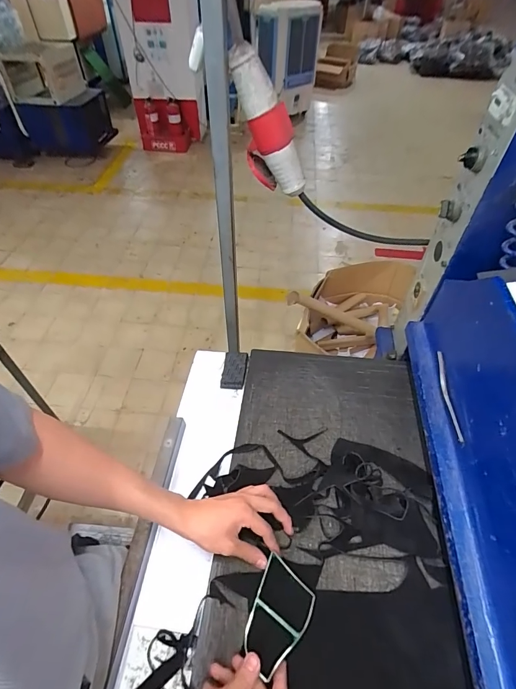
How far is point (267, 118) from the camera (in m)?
0.550
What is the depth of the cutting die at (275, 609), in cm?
43.4
